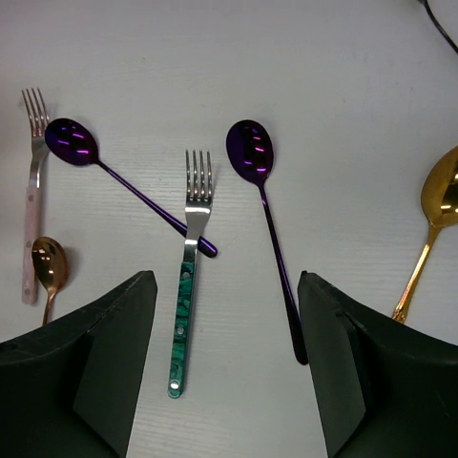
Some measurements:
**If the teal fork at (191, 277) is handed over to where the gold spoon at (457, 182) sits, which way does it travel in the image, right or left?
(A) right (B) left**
A

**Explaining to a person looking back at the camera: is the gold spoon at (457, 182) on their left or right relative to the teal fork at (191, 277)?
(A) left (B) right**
A

